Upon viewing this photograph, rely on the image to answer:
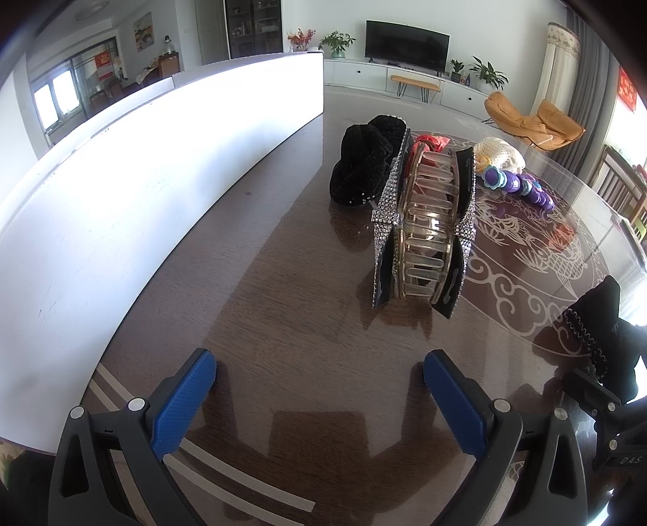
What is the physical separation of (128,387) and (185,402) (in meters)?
0.062

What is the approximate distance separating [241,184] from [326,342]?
0.511ft

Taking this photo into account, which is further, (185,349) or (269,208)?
(269,208)

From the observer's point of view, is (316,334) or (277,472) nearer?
(277,472)

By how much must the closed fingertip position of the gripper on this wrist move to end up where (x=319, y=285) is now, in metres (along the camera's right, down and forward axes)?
(0.002, -0.032, 0.008)

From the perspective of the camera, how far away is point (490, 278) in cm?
14.0

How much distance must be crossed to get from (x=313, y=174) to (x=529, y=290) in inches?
7.94

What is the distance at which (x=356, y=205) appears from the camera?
16.4 centimetres

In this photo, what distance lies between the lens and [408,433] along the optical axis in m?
0.093

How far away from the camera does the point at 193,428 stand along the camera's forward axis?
3.67 inches

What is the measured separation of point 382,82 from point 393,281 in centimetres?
281.9

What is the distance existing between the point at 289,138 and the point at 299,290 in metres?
0.210

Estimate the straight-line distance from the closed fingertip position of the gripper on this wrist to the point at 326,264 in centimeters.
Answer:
4.8

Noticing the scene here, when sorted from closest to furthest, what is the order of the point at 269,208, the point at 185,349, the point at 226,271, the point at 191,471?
the point at 191,471 → the point at 185,349 → the point at 226,271 → the point at 269,208

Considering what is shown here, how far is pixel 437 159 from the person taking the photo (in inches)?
3.93

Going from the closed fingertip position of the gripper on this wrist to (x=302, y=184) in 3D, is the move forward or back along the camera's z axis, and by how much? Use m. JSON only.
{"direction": "forward", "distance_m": 0.065}

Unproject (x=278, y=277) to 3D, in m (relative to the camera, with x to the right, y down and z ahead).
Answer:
(-0.022, -0.002, 0.142)

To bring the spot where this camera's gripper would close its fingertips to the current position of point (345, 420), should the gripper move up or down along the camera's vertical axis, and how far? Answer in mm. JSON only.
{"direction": "down", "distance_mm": 27}

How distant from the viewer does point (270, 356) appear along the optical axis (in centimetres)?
11.6

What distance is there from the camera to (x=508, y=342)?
114 mm

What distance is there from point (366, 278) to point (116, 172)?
0.153m

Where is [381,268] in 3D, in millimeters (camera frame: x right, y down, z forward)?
(30, -6, 113)

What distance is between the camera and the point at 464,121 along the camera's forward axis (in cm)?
35.3

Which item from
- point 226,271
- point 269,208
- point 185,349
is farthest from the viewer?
point 269,208

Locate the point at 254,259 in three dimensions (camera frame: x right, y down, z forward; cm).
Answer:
(-3.8, -1.3, 15.1)

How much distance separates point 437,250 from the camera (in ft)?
0.360

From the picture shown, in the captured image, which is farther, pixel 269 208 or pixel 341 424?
pixel 269 208
